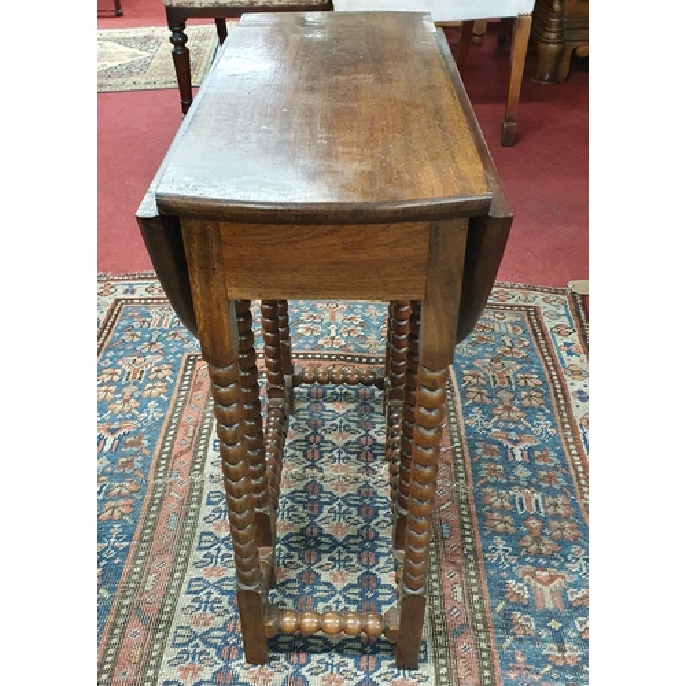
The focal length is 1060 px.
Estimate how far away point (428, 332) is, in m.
1.423
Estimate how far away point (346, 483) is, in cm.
212.5
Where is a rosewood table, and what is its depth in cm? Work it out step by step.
Pixel: (329, 227)
Edges: (324, 627), (329, 13)
Span in pixels = sqrt((329 - 324)**2 + (627 - 13)**2) = 614 px
Physical span ~ 83.0 cm
Distance = focal length * physical span / span in pixels = 1060 * 83.0 / 614 = 143.3 cm
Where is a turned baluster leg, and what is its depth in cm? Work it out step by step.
Pixel: (428, 426)
Edges: (404, 668), (449, 224)
Span in pixels = sqrt((449 - 404)**2 + (668 - 224)**2) = 446 px
Physical span ~ 62.6 cm
Distance = focal length * physical span / span in pixels = 1060 * 62.6 / 446 = 148.8 cm
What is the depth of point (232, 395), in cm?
149.9
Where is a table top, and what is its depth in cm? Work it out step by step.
Pixel: (325, 126)
Edges: (177, 135), (465, 118)
Span in pixels = sqrt((465 - 177)**2 + (135 - 118)**2) = 289 px
Physical span ~ 39.4 cm
Distance = focal length * physical span / span in pixels = 1060 * 39.4 / 289 = 144.5 cm
